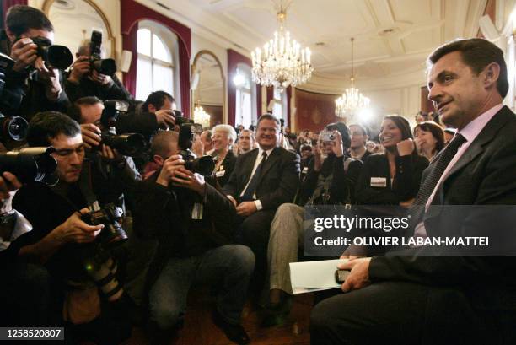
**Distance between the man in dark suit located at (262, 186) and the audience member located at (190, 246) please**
about 72.4 cm

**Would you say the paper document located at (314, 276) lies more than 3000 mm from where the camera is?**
nope

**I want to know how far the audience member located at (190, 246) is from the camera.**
about 192.8 cm

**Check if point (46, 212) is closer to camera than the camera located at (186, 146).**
yep

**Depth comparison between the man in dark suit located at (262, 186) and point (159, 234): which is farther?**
the man in dark suit located at (262, 186)

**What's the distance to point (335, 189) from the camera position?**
about 250.0 cm

